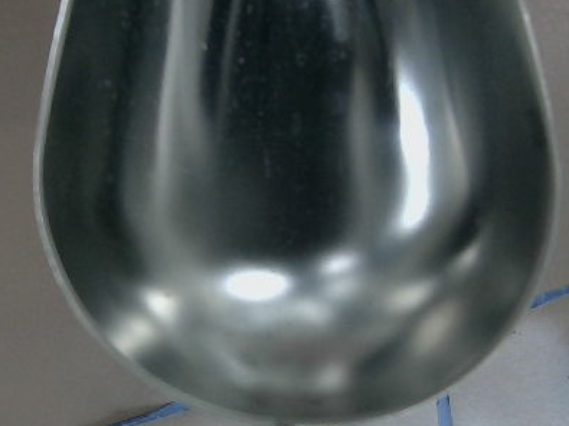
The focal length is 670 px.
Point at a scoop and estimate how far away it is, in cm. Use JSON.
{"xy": [297, 186], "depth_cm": 13.7}
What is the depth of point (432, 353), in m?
0.123
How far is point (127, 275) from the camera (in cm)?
12.2
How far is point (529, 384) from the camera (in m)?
0.499
